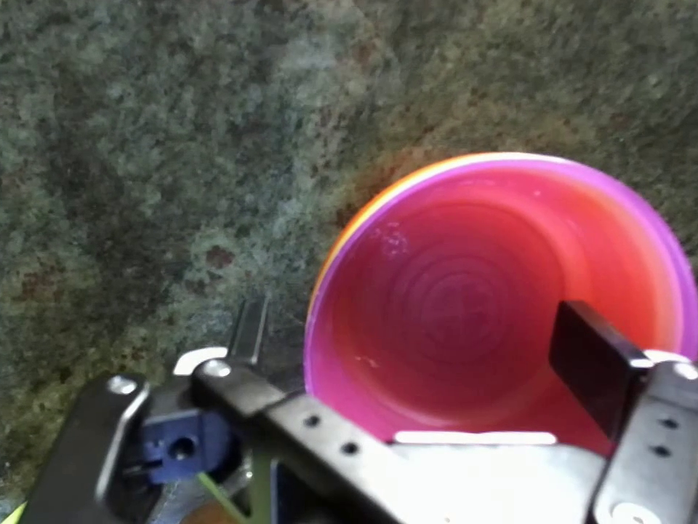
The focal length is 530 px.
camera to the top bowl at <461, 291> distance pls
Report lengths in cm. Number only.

21.4

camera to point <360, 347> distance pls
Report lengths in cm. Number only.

20.8

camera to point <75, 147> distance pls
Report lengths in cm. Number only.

20.0

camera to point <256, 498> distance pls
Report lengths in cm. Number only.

9.7

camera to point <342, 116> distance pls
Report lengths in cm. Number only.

20.6

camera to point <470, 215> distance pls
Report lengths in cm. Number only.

20.2

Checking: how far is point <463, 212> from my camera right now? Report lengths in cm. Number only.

20.2

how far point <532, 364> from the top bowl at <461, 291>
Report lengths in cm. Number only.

4.1

